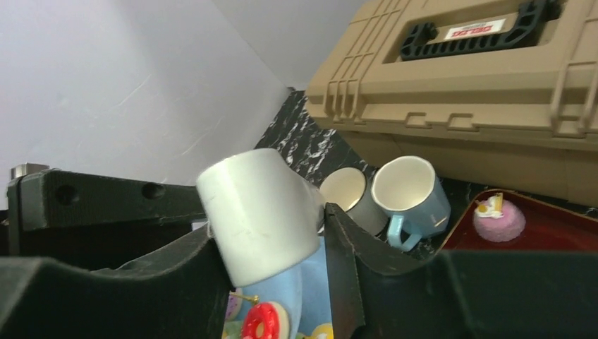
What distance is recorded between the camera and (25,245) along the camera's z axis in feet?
0.36

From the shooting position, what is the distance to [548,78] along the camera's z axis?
24.1 cm

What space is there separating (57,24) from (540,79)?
81.2 centimetres

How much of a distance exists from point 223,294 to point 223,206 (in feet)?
0.10

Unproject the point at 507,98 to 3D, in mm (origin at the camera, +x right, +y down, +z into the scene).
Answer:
(186, -66, 272)

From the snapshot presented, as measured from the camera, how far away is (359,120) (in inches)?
15.93

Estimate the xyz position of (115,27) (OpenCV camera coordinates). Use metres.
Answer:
(-0.413, -0.326, 0.678)

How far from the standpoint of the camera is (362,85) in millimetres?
381

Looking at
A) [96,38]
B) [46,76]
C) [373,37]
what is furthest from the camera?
[96,38]

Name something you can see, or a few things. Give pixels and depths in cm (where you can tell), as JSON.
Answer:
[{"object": "grey mug", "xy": [349, 191], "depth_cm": 46.0}, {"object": "light-blue mug", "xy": [412, 191], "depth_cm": 37.7}, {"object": "tilted white mug", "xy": [257, 212], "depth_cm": 10.2}, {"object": "light-blue cake stand", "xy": [321, 282]}]

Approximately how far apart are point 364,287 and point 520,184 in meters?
0.41

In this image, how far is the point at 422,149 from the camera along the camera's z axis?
0.43 metres

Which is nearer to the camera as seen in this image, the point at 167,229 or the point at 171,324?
the point at 171,324

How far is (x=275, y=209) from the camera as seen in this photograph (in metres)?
0.10

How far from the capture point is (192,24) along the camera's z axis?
2.569 feet

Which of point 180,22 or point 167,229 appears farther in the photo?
point 180,22

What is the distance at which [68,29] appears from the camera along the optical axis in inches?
24.68

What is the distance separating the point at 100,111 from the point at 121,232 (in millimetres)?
673
